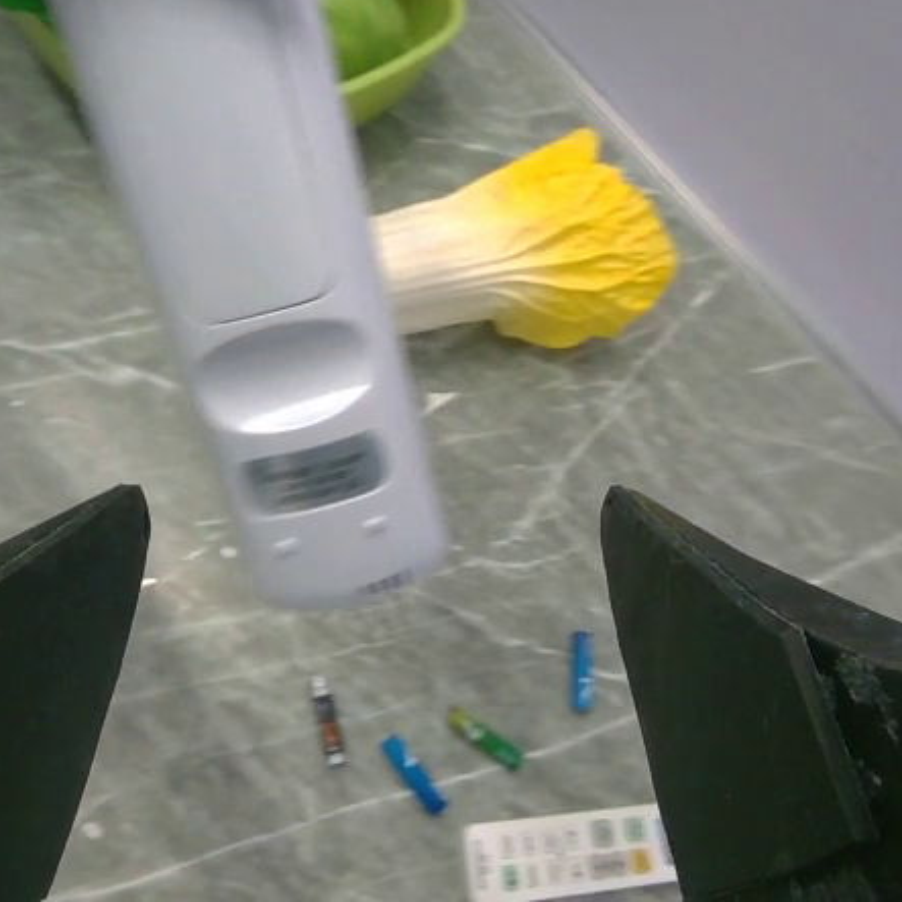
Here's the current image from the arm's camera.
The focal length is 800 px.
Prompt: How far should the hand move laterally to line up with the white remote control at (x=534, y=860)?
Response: 7.1 cm right

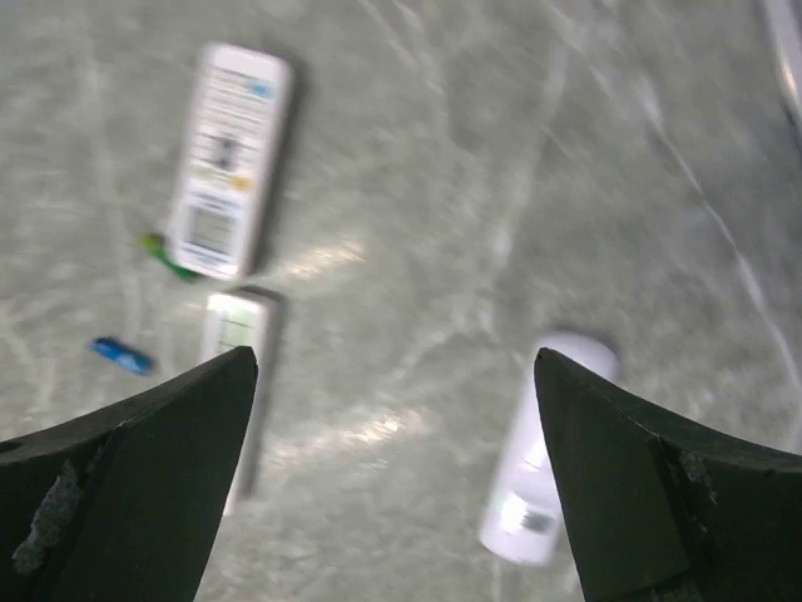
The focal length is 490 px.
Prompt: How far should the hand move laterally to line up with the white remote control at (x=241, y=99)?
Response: 9.1 cm left

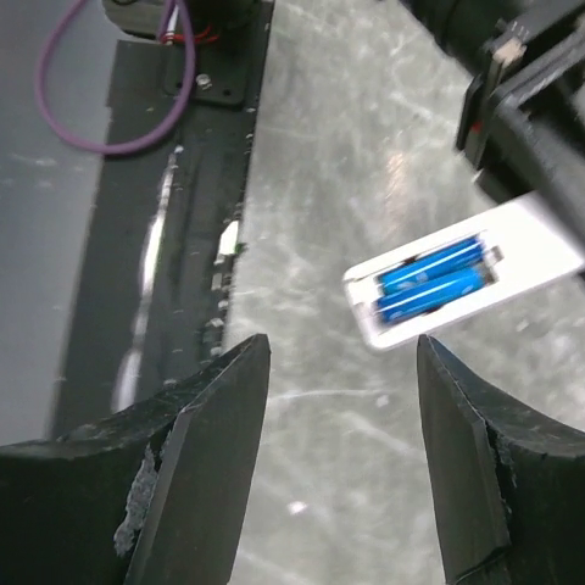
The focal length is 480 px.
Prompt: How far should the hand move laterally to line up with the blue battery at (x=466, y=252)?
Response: 4.7 cm right

